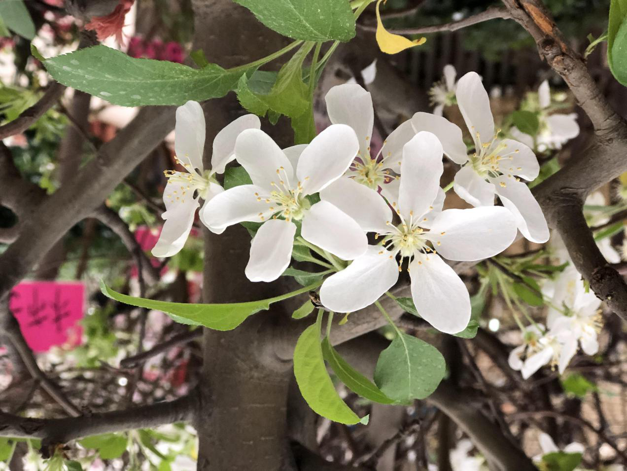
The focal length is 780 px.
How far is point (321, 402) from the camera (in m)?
0.20
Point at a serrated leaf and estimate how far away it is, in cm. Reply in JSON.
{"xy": [205, 310], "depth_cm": 18.2}
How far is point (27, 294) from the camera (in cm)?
62.5
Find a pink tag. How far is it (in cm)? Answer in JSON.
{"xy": [49, 313], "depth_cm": 61.7}
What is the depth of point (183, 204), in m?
0.21
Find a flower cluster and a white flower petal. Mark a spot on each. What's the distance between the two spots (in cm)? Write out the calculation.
Flower cluster: at (363, 198), depth: about 18.2 cm
White flower petal: at (420, 175), depth: about 17.8 cm
Difference in the image plane: about 1.4 cm
Depth difference = 18.2 - 17.8 = 0.4 cm
Total distance = sqrt(difference in the image plane^2 + depth difference^2) = sqrt(1.4^2 + 0.4^2) = 1.5 cm
